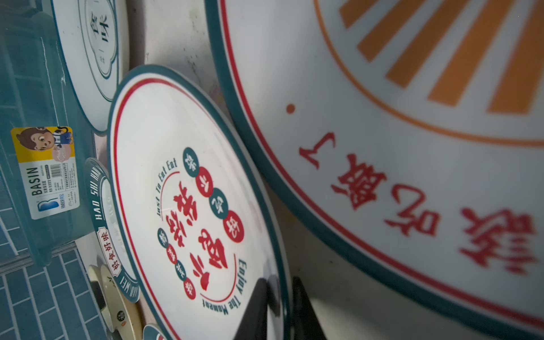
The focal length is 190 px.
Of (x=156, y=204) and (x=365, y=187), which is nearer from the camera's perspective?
(x=365, y=187)

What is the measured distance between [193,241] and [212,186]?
0.180ft

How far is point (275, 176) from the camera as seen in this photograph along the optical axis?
3.03 inches

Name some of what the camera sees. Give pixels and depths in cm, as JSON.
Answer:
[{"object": "sunburst plate", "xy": [411, 147], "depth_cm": 5.3}]

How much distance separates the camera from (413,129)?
0.173ft

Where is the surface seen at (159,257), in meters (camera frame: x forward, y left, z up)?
(0.181, 0.108, -0.073)

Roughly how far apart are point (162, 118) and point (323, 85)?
0.112 meters

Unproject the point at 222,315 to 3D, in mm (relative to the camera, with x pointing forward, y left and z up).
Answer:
(143, 38, -97)

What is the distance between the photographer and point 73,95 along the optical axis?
0.801ft

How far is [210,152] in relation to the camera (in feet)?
0.367

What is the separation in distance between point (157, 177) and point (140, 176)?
24 mm

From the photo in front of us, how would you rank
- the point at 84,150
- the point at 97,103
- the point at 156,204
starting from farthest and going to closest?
the point at 84,150, the point at 97,103, the point at 156,204

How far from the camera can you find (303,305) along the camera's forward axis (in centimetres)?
7.4

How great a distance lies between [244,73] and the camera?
0.075m

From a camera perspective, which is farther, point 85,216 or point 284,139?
point 85,216

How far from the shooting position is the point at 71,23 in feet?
0.678

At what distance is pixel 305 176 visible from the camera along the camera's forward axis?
0.071 m

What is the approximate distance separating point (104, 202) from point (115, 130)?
0.648 feet
